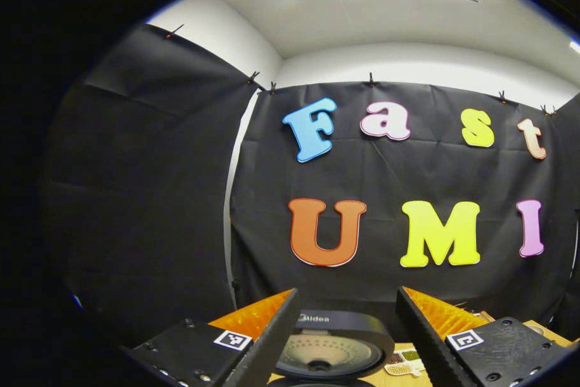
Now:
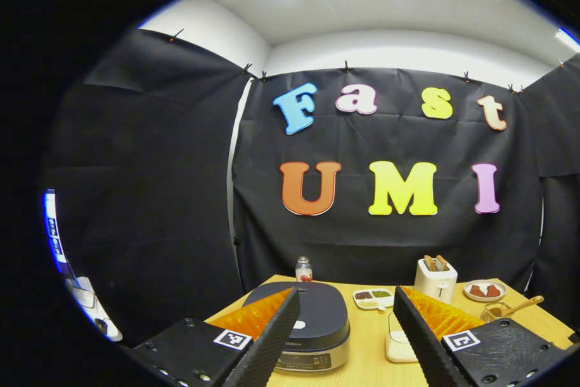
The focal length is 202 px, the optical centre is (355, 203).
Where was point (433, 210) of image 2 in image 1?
[476, 258]
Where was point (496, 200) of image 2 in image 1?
[540, 241]
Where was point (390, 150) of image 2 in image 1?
[426, 186]
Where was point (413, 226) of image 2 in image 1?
[452, 278]
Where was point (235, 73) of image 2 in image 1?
[239, 81]
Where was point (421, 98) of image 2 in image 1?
[460, 122]
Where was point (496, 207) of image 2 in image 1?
[540, 249]
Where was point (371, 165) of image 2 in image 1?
[404, 206]
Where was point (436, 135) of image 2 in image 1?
[478, 167]
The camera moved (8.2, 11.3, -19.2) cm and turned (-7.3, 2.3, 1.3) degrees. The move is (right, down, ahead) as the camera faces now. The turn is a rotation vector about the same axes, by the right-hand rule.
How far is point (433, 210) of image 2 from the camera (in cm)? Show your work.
In image 1: (476, 258)
Lens distortion: too large to triangulate
Estimated depth: about 92.9 cm
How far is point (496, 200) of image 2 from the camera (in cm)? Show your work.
In image 1: (540, 241)
Lens distortion: too large to triangulate
Estimated depth: about 84.3 cm
